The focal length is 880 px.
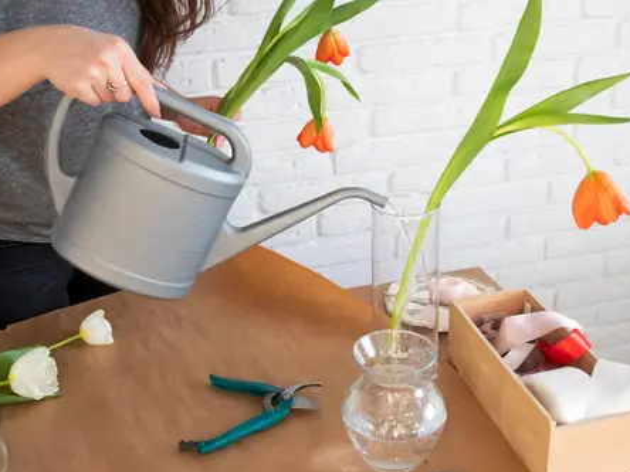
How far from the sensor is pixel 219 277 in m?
1.04

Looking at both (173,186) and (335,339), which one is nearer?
(173,186)

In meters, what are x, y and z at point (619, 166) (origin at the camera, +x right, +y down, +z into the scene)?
(0.52, -0.12, 1.51)

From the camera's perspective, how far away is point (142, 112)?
1036 millimetres

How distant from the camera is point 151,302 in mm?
981

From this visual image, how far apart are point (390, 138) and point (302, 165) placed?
0.48ft

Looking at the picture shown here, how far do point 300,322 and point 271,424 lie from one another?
7.4 inches

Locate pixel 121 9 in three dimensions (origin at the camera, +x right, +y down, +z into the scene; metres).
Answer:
(-0.22, -0.26, 1.00)

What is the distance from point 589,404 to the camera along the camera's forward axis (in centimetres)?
69

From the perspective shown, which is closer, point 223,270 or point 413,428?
point 413,428

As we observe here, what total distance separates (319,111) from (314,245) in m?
0.58

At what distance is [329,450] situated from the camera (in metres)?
0.75

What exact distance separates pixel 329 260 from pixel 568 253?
45 centimetres

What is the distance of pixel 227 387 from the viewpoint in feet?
2.72

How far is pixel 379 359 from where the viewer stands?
80 centimetres

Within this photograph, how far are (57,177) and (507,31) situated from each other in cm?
88

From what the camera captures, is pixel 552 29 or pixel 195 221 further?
pixel 552 29

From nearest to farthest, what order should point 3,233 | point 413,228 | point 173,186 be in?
point 173,186, point 413,228, point 3,233

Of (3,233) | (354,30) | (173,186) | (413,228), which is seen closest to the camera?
(173,186)

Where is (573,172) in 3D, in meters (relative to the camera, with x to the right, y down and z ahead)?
(0.44, -0.11, 1.49)

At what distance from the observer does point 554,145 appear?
145cm

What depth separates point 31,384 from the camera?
80cm

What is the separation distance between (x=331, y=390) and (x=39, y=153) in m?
0.43
